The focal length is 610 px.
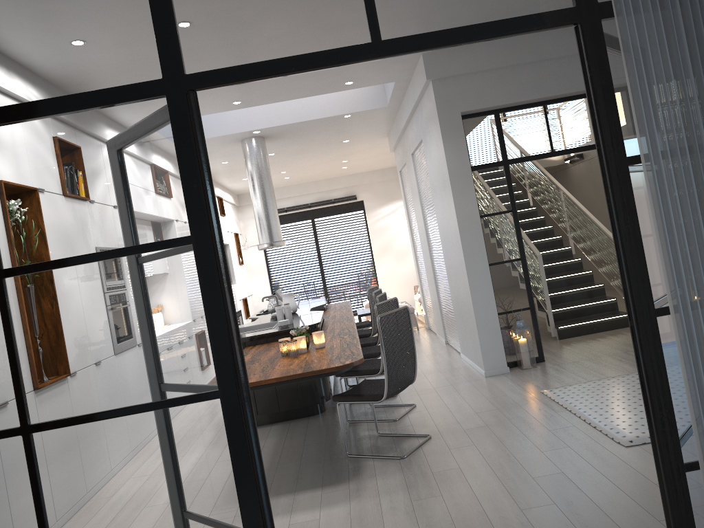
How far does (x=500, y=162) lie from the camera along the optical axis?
6415mm

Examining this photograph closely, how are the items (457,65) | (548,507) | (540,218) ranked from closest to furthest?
1. (548,507)
2. (457,65)
3. (540,218)

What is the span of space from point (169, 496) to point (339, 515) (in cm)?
177

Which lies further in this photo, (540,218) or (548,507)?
(540,218)

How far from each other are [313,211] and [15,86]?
12.7m

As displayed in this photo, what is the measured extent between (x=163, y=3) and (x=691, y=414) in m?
2.07

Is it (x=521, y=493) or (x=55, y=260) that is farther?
(x=521, y=493)

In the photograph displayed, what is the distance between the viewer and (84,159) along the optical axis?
1999mm

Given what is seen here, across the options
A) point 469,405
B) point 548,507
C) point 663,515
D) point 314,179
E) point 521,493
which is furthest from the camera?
point 314,179

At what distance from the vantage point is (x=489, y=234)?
21.0 ft

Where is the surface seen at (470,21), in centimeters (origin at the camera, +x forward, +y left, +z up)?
(203, -40, 75)

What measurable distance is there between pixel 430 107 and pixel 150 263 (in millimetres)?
5052

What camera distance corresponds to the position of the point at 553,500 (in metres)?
3.22

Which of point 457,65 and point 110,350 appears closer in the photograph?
point 110,350

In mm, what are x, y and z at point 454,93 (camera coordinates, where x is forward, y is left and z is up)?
(6234, -1044, 1584)

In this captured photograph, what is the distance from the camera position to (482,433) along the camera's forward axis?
4.49m

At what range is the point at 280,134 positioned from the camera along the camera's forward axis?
8.74 m

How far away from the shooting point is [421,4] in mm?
2029

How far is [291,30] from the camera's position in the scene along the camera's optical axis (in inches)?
79.5

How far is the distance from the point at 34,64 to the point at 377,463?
332 centimetres

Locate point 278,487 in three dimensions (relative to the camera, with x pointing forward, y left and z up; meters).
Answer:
(4.14, 0.50, -1.63)

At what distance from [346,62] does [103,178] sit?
0.89 metres

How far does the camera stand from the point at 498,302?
21.0 ft
